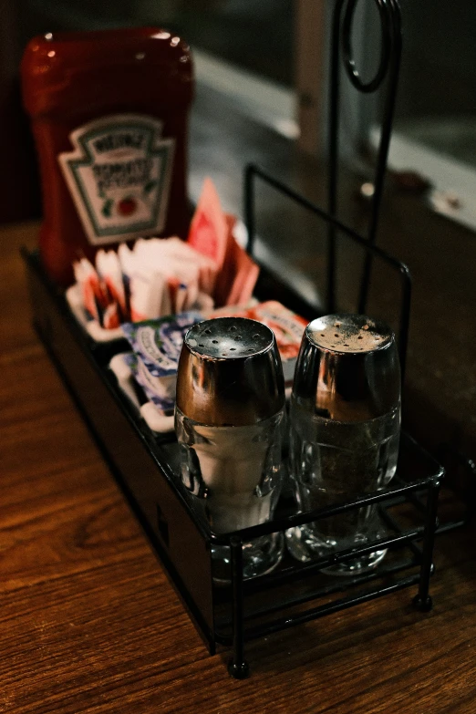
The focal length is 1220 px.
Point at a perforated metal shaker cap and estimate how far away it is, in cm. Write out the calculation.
Pixel: (347, 368)
Endpoints: (318, 318), (375, 417)
Span in pixels = √((375 - 318)² + (417 - 318)²) = 114 px
Physical span ≈ 4.0 cm
Depth = focal length × physical span / span in pixels = 1220 × 4.0 / 114 = 42.8 cm
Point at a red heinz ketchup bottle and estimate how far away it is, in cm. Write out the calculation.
Pixel: (108, 138)
Endpoints: (69, 284), (117, 30)
Span in pixels = √((117 - 69)² + (284 - 30)²) = 258 px
Physical span ≈ 12.9 cm
Depth = focal length × physical span / span in pixels = 1220 × 12.9 / 258 = 61.0 cm
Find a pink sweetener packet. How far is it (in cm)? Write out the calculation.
Pixel: (209, 226)
Endpoints: (206, 178), (218, 271)
Span in pixels = √((218 - 206)² + (271 - 178)²) = 94 px
Physical span ≈ 4.6 cm
Depth = focal length × physical span / span in pixels = 1220 × 4.6 / 94 = 59.7 cm
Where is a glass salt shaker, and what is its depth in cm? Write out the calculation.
Pixel: (343, 433)
Endpoints: (334, 572), (352, 315)
Span in pixels = √((352 - 334)² + (572 - 315)²) = 258 px
Physical span ≈ 9.4 cm
Depth = focal length × physical span / span in pixels = 1220 × 9.4 / 258 = 44.4 cm
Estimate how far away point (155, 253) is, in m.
0.584
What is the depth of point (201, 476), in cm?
44.7
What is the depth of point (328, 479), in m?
0.455
